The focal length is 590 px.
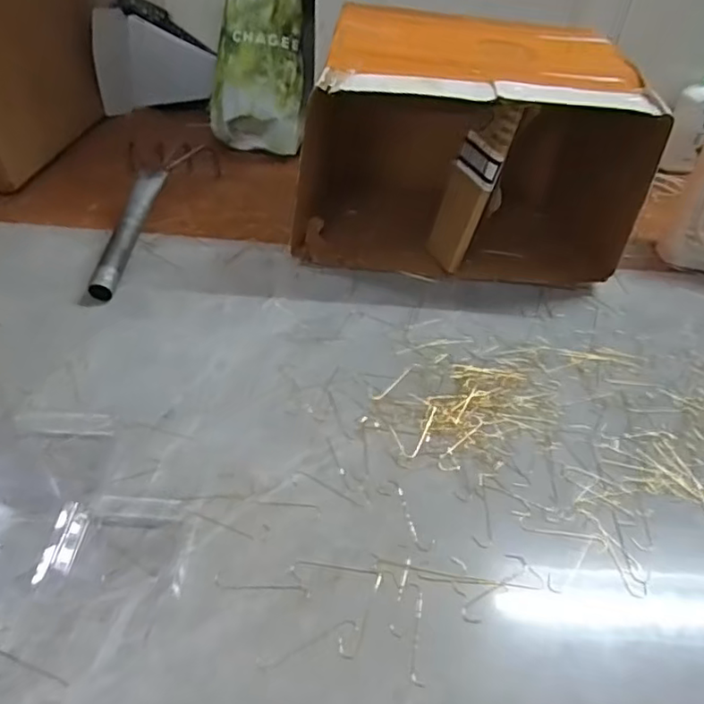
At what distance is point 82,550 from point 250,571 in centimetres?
11.2

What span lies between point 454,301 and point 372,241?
0.130 meters

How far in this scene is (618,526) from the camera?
444mm

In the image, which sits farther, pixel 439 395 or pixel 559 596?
pixel 439 395

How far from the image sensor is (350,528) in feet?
1.395

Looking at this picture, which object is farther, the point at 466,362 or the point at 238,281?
the point at 238,281

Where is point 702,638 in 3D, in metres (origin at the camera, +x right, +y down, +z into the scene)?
(0.230, 0.188, 0.382)

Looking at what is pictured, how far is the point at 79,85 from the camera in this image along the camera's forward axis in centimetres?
87.4

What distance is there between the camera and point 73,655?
354 millimetres

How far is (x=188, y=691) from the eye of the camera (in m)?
0.343

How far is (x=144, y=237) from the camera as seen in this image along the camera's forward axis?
68.4 cm

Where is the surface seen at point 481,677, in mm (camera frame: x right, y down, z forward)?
(79, 198, 356)

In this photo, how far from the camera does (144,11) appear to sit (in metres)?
0.893

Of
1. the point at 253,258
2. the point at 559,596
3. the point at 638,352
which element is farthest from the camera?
the point at 253,258

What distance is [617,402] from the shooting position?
21.42 inches

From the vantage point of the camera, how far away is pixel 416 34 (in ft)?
2.141

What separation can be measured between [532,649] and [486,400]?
210mm

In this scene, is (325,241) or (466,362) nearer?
(466,362)

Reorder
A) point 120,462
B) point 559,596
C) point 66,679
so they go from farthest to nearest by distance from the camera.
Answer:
point 120,462 > point 559,596 > point 66,679

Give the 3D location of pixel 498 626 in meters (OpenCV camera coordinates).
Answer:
(0.095, 0.178, 0.380)

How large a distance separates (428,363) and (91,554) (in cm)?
31.6

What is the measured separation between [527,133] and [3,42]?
25.73 inches

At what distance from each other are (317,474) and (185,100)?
0.776 meters
